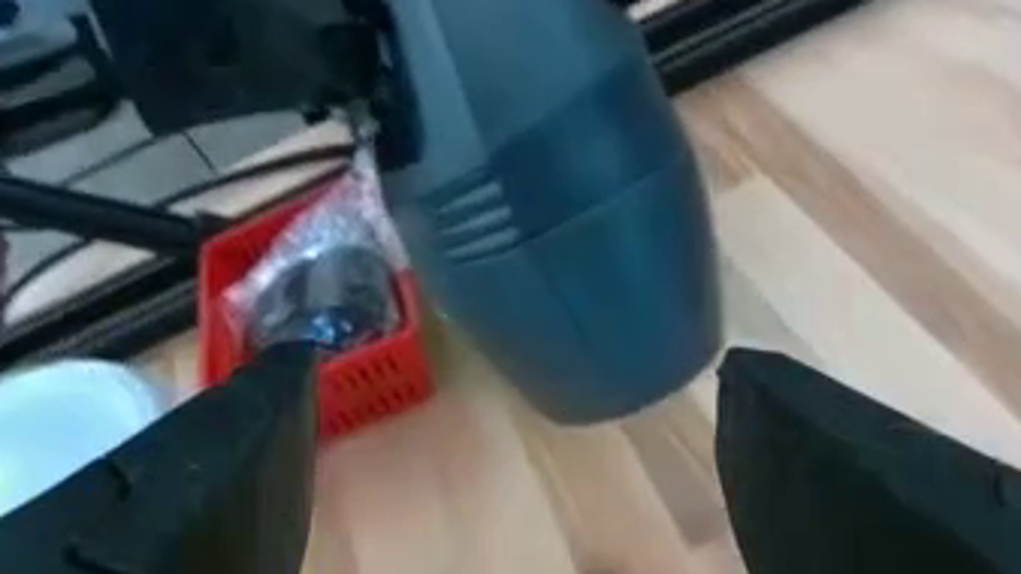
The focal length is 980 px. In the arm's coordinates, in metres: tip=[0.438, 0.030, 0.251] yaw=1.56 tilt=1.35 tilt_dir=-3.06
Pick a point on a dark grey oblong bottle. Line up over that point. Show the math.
Dark grey oblong bottle: at (539, 176)
Going straight down, the gripper lands: below the image
Error right in the image ≈ 0.009 m
Error up in the image ≈ 0.020 m
Image right, in the arm's axes = (cos(yaw), sin(yaw)) = (cos(1.56), sin(1.56)) = (0.011, 1.000)
Image up, in the arm's axes = (-sin(yaw), cos(yaw)) = (-1.000, 0.011)
Move = error right × image right + error up × image up = 0.009 × (0.011, 1.000) + 0.020 × (-1.000, 0.011) = (-0.020, 0.009) m
Target = tip + move = (0.438, 0.030) + (-0.020, 0.009) = (0.418, 0.039) m
Length of the move = √((-0.020)² + 0.009²) = 0.022 m
Lined up already (within 0.02 m)? 0.022 ≥ 0.02, so no
